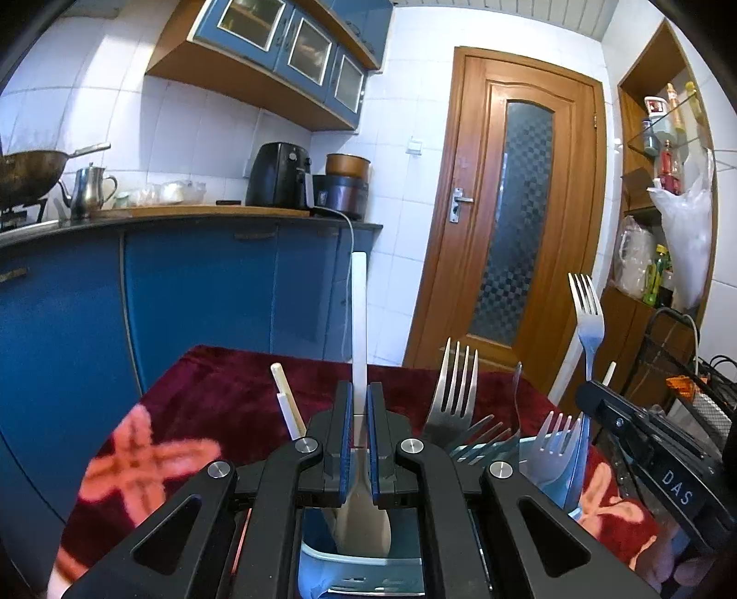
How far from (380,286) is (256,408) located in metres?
1.29

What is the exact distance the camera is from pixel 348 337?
153.2 centimetres

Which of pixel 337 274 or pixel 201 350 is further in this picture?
pixel 337 274

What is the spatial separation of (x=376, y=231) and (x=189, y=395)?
1334mm

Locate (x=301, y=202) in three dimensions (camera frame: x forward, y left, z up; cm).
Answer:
(104.4, 24.2, 44.3)

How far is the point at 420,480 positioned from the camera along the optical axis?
0.07m

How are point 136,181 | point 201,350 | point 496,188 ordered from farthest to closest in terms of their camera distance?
point 496,188 → point 136,181 → point 201,350

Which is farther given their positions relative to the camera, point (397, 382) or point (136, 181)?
point (136, 181)

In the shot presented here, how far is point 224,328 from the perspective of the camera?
68.7 centimetres

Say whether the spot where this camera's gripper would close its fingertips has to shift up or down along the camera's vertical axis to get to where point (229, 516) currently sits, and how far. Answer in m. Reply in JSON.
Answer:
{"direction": "down", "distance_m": 0.016}

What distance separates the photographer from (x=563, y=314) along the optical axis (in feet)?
3.84

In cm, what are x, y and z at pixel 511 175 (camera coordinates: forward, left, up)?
(112.9, -72.4, 68.0)

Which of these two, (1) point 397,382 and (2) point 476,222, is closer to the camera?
(1) point 397,382

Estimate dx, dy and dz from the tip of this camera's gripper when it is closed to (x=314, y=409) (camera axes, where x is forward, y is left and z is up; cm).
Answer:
(18.1, 5.4, -7.4)

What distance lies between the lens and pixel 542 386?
1282 mm

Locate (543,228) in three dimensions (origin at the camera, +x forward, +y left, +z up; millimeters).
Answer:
(1135, -879, 421)

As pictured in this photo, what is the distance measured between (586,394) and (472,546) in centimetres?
14.2

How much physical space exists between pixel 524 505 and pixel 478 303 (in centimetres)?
142.1

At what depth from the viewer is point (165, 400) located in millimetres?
257

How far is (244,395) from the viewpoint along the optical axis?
1.007 feet

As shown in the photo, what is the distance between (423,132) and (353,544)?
1.58m

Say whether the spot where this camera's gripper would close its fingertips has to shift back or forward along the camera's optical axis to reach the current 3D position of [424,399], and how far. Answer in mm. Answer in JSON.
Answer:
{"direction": "forward", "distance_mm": 235}

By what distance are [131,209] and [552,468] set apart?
2.161ft

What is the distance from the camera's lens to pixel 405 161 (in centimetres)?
131.2

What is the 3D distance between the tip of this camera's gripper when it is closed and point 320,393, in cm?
22.9

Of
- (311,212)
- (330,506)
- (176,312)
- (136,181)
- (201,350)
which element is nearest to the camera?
(330,506)

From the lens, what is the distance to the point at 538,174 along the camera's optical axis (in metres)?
1.07
